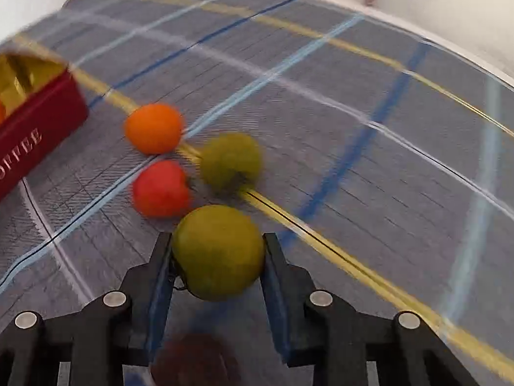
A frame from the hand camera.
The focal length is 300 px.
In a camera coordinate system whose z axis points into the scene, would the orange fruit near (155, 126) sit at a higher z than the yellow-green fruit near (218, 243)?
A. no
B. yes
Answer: B
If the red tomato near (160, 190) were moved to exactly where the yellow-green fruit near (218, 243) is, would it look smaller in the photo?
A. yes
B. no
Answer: B
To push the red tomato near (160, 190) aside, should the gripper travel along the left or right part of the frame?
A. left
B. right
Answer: A
